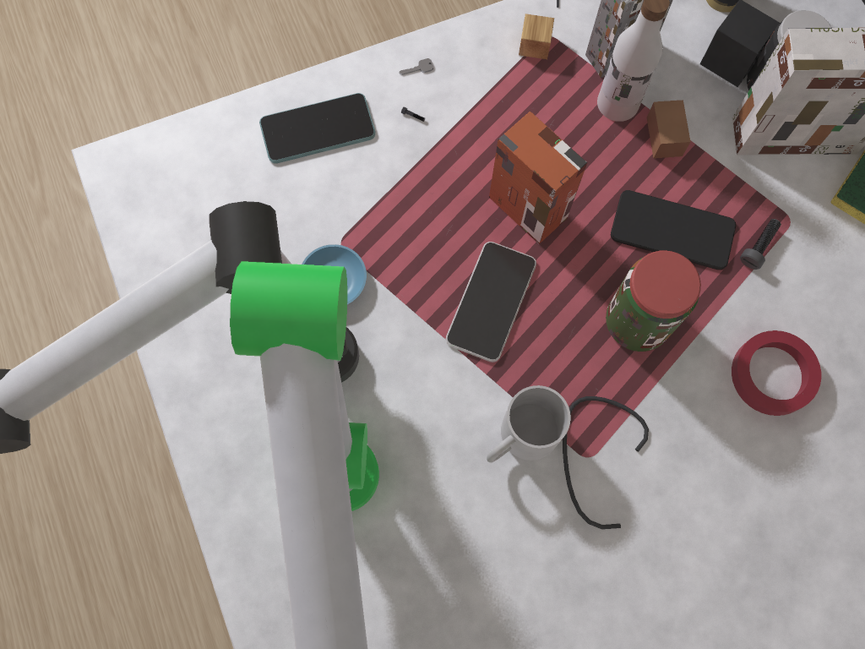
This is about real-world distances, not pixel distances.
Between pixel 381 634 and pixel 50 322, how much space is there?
4.601 feet

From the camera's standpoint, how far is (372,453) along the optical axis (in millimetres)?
1148

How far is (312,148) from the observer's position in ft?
4.249

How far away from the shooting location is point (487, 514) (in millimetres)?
1159

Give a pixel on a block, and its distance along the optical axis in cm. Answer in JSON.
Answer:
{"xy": [668, 128], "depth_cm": 126.9}

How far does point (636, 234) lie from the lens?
4.137ft

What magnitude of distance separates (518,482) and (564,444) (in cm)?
7.6

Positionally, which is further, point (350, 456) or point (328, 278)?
point (350, 456)

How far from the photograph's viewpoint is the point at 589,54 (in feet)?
4.388

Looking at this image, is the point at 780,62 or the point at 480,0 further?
the point at 480,0

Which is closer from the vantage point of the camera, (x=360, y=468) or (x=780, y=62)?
(x=360, y=468)

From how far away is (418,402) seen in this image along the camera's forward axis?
1200 mm

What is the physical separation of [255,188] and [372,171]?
0.534 feet

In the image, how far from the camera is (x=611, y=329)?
1.211 meters

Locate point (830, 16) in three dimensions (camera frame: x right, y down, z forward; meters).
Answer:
(0.587, -0.454, 1.374)

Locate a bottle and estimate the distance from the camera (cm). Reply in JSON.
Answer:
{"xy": [633, 63], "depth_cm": 118.6}

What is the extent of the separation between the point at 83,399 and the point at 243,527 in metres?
1.130

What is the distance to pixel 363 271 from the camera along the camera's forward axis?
123.1 cm

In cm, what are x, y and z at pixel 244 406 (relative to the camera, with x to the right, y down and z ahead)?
(-24.2, 10.5, 119.7)
